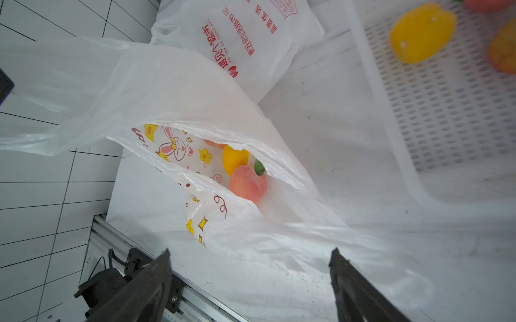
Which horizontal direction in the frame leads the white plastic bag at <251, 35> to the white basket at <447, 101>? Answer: Right
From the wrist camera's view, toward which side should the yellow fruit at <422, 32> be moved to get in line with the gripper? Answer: Left
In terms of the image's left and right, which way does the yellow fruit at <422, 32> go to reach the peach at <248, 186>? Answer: Left
